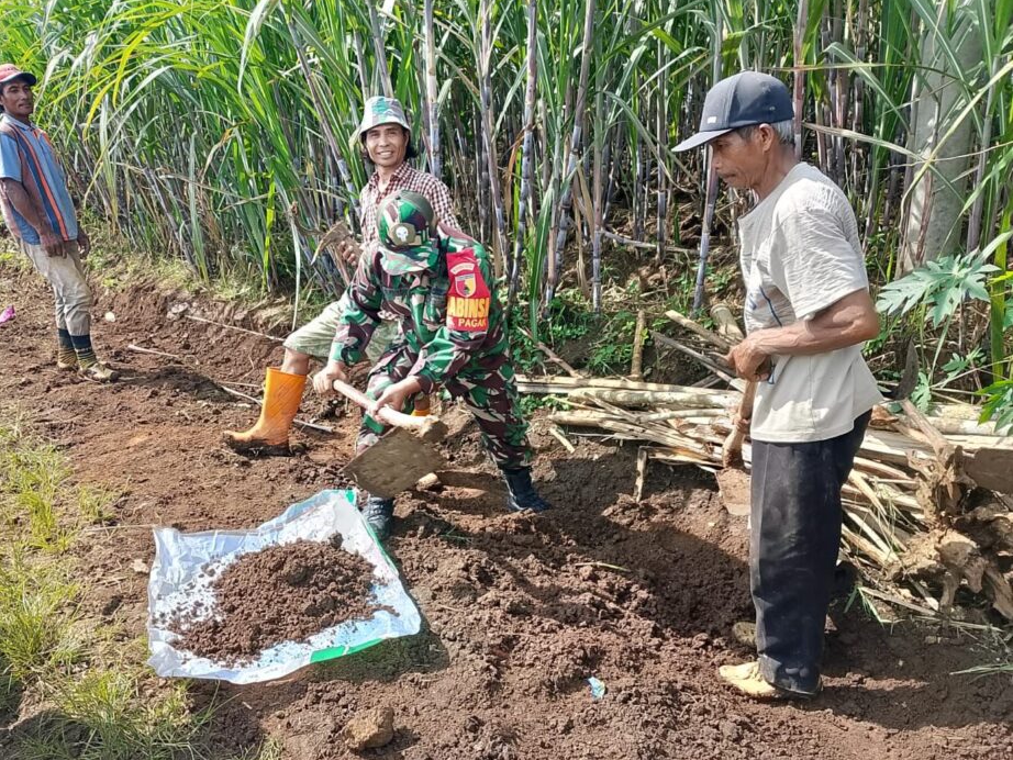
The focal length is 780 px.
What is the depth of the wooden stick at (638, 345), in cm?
296.7
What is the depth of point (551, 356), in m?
3.096
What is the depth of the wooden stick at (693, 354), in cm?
273.8
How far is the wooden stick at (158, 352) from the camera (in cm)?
450.4
